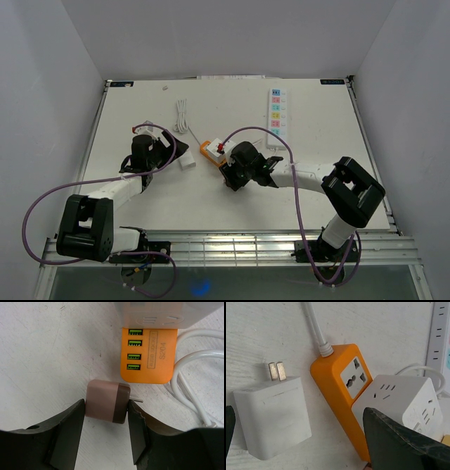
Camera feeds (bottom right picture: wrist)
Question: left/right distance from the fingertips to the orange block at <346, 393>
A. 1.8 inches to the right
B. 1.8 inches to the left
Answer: A

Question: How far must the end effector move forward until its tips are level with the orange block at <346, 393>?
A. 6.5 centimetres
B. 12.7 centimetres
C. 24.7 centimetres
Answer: A

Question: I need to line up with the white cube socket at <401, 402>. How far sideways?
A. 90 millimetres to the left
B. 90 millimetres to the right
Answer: B

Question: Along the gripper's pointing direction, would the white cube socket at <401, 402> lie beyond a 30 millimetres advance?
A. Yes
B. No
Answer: A

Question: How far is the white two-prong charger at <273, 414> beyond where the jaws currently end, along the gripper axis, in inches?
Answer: 0.7 inches

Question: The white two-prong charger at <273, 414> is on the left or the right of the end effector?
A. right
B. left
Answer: B

